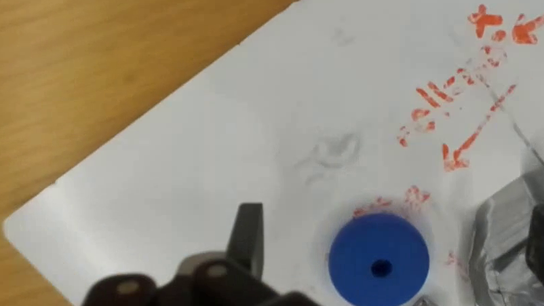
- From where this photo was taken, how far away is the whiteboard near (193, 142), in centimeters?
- 18.9 centimeters.
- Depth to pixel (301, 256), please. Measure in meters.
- 0.201 meters.
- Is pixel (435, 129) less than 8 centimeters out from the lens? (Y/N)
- N.
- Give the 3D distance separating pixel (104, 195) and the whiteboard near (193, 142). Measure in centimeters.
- 4.1 centimeters.
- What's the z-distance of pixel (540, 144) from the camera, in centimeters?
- 18.6 centimeters.
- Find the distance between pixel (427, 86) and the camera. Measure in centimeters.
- 18.1 centimeters.
